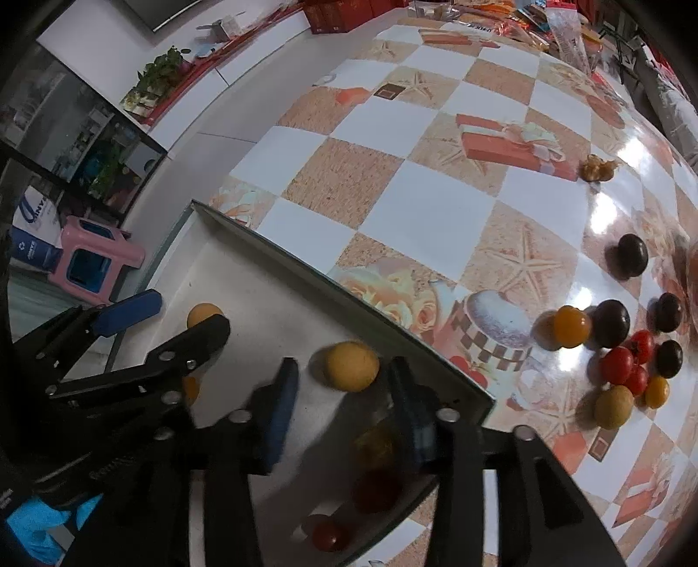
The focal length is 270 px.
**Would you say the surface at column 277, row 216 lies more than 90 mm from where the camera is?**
yes

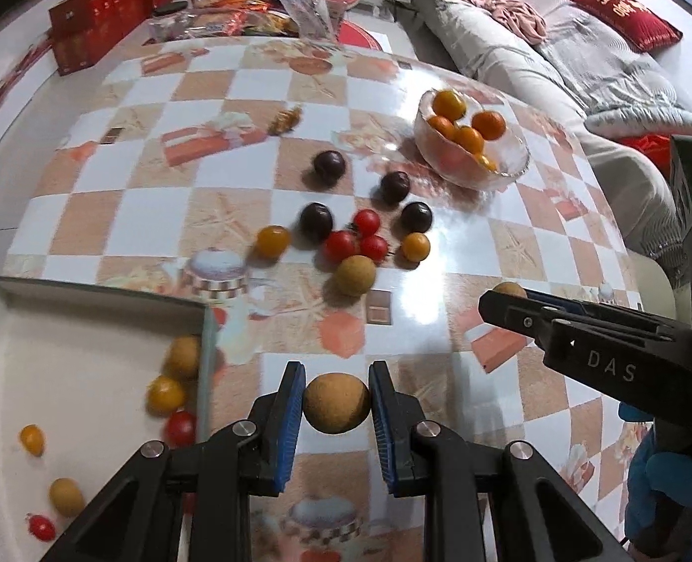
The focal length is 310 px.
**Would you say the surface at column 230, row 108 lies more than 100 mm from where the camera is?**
yes

